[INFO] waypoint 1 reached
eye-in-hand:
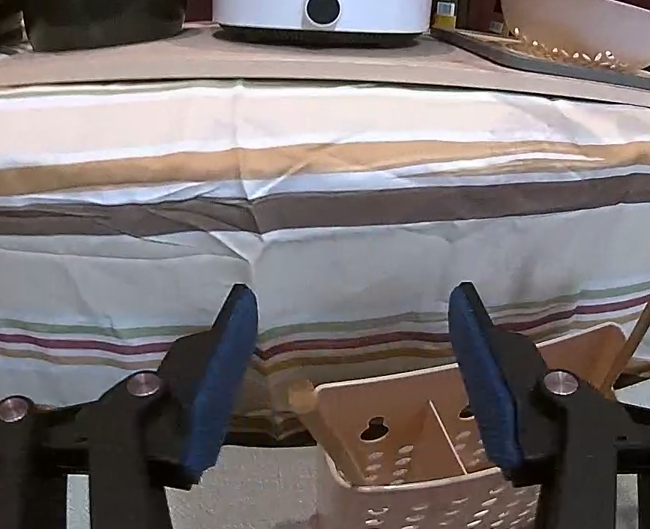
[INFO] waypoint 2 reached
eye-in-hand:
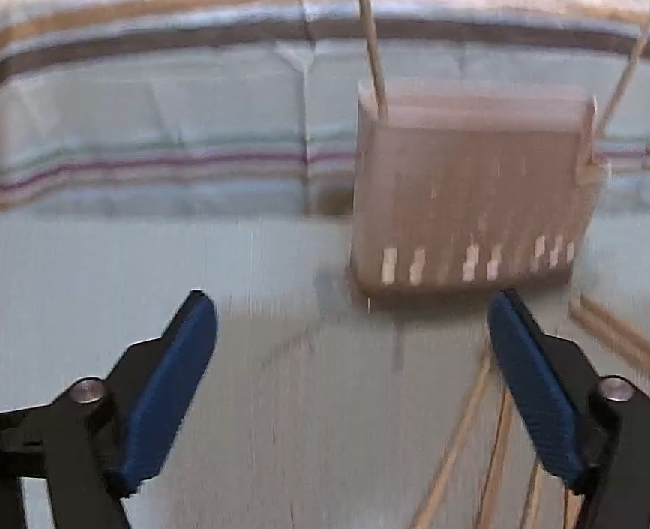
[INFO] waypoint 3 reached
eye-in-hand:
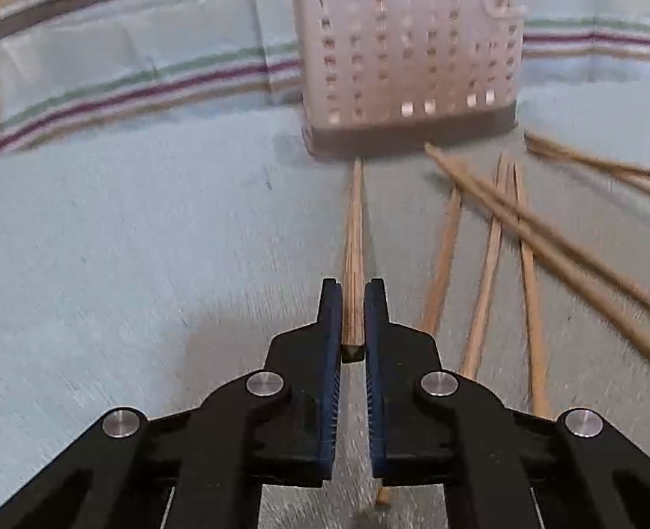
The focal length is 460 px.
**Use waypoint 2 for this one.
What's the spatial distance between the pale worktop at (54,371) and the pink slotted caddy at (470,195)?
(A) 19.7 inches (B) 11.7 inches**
(B) 11.7 inches

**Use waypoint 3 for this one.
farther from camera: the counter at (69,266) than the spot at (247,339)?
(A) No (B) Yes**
(B) Yes

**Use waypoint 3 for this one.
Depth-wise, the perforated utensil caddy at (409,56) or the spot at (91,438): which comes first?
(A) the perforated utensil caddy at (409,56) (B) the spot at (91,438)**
(B) the spot at (91,438)

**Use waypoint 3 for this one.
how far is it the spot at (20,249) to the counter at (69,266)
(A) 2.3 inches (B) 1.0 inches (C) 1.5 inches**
(A) 2.3 inches

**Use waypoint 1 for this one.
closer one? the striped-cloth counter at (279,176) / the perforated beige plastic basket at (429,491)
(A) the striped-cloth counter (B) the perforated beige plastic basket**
(B) the perforated beige plastic basket

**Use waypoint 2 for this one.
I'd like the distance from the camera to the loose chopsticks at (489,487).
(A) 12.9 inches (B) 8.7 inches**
(B) 8.7 inches

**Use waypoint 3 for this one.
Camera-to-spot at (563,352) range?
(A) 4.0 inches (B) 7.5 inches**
(B) 7.5 inches

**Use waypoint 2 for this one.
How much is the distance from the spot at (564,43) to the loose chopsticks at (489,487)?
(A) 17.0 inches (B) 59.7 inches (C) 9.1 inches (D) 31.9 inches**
(A) 17.0 inches

